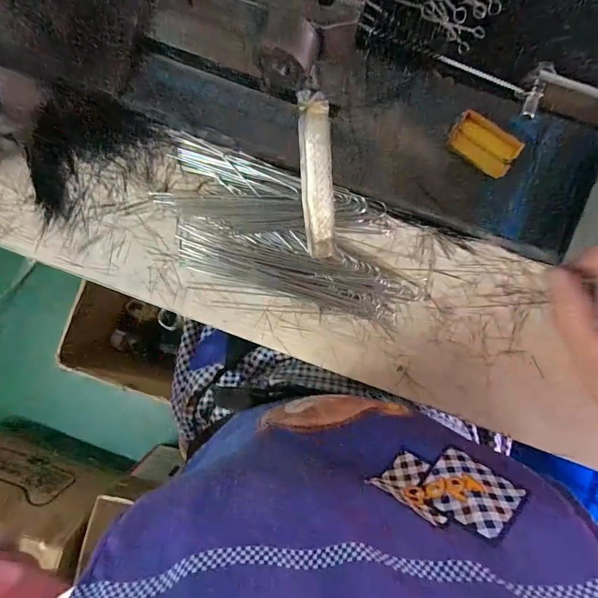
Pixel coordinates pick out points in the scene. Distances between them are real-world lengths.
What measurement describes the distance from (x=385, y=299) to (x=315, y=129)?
0.189m

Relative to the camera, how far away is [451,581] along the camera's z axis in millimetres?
164

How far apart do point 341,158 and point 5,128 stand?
26.6 cm

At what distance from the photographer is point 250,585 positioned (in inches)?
6.25

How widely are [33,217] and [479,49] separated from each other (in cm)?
43.4

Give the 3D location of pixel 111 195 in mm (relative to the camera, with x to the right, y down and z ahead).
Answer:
(-176, -97, 370)

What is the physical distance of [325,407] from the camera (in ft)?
0.943

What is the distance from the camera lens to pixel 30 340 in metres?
1.158

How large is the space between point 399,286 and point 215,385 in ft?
0.727

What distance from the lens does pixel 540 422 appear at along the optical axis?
370 mm

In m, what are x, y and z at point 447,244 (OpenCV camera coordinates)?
(0.137, -0.050, 0.363)

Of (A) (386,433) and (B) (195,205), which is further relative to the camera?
(B) (195,205)

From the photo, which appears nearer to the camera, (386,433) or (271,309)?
(386,433)

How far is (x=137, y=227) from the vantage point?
1.219 feet

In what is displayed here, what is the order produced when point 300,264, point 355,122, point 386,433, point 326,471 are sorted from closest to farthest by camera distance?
point 326,471 → point 386,433 → point 355,122 → point 300,264

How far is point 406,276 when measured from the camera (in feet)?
1.196

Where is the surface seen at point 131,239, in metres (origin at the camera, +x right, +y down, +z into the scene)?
(-0.159, -0.056, 0.374)

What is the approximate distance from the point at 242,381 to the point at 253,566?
0.858 ft

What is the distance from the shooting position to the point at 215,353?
448 mm

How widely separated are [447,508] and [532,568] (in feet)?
0.140

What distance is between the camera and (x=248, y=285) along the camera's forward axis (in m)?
0.371

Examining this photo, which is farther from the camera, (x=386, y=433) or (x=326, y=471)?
(x=386, y=433)

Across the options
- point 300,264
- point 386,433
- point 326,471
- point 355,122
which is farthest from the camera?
point 300,264
